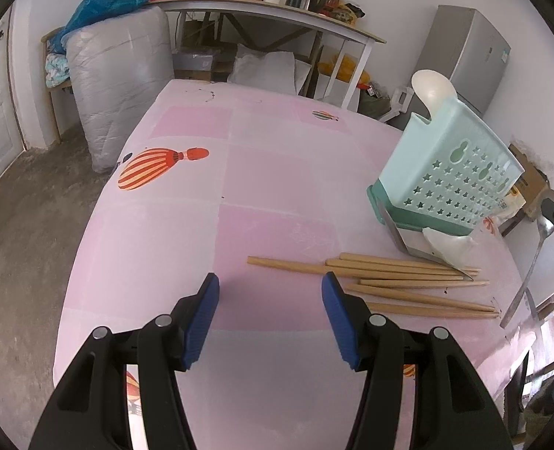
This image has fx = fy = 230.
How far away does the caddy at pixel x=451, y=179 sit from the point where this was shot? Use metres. 0.164 metres
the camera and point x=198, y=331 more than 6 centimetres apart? yes
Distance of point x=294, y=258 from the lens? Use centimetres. 15.5 centimetres
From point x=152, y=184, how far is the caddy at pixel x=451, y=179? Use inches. 10.5 inches
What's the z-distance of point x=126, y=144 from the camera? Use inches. 8.5 inches
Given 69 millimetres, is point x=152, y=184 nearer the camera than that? no
